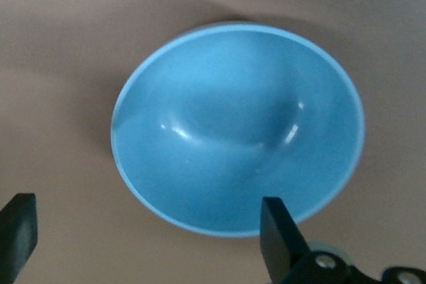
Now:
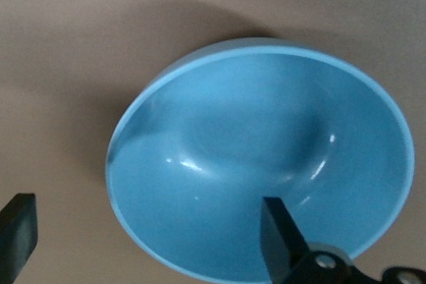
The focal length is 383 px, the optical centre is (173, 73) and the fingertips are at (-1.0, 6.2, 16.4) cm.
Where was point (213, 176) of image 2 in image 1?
[201, 143]
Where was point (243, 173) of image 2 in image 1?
[227, 141]
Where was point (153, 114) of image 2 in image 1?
[150, 89]
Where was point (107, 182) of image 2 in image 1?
[112, 148]
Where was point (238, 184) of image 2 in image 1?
[223, 150]
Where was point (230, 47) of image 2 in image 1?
[208, 25]
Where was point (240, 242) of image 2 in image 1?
[226, 199]
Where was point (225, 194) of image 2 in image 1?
[212, 158]
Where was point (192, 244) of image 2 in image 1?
[186, 200]
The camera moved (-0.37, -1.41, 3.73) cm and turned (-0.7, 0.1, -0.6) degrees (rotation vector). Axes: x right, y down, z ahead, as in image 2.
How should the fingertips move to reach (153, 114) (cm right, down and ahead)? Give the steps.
Match in image 1: (150, 89)
Lens distortion: small
Without the rotation = (150, 89) rotated by (0.7, -0.1, 0.6) degrees = (149, 84)
Shift in y = 84 - 114 = -30 px
Pixels from centre = 84 - 73 = 11 px
Depth = (focal length * move down - pixels from centre * move ahead) / shift = (383 * (-1.41) - 11 * 3.73) / (-30) = (-540.03 - 41.03) / (-30) = -581.06 / (-30) = 19.4 cm
Right of the camera = (x - centre x) * depth / focal length = (153 - 173) * 19.4 / 383 = -1.0 cm
Down from the camera = (y - centre y) * depth / focal length = (114 - 73) * 19.4 / 383 = 2.1 cm
Offset = (right, down, depth) - fingertips = (-1.0, 2.1, 19.4) - (-1.0, 6.2, 16.4) = (0.0, -4.1, 3.0) cm
Would closing now pinch that exact spot? no
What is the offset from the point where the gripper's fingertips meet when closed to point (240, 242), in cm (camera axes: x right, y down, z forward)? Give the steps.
Match in image 1: (226, 199)
Lens distortion: small
Without the rotation = (226, 199) rotated by (0.7, -0.1, 0.6) degrees = (224, 194)
Shift in y = 194 - 242 = -48 px
Pixels from centre = 194 - 73 = 121 px
Depth = (focal length * move down - pixels from centre * move ahead) / shift = (383 * (-1.41) - 121 * 3.73) / (-48) = (-540.03 - 451.33) / (-48) = -991.36 / (-48) = 20.7 cm
Right of the camera = (x - centre x) * depth / focal length = (240 - 173) * 20.7 / 383 = 3.6 cm
Down from the camera = (y - centre y) * depth / focal length = (242 - 73) * 20.7 / 383 = 9.1 cm
Offset = (right, down, depth) - fingertips = (3.6, 9.1, 20.7) - (-1.0, 6.2, 16.4) = (4.6, 2.9, 4.3) cm
Would closing now pinch that exact spot? no
